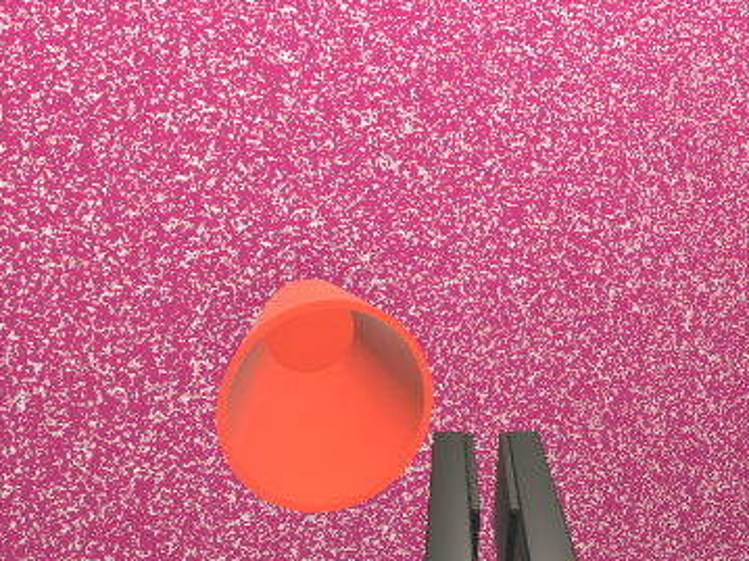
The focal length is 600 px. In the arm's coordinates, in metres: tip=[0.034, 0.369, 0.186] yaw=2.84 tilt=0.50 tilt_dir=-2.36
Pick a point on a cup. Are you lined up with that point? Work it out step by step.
Cup: pixel (322, 401)
Going straight down, the gripper lands at: (363, 309)
Gap right in the image ≈ -0.014 m
Gap up in the image ≈ -0.053 m
Image right, in the arm's axes = (cos(yaw), sin(yaw)) = (cos(2.84), sin(2.84)) = (-0.955, 0.297)
Image up, in the arm's axes = (-sin(yaw), cos(yaw)) = (-0.297, -0.955)
Move = gap right × image right + gap up × image up = -0.014 × (-0.955, 0.297) + (-0.053) × (-0.297, -0.955) = (0.029, 0.046) m
Goal = tip + move = (0.034, 0.369) + (0.029, 0.046) = (0.063, 0.415) m
Length of the move = √(0.029² + 0.046²) = 0.054 m
Lined up (within 0.02 m)? 0.054 ≥ 0.02, so no
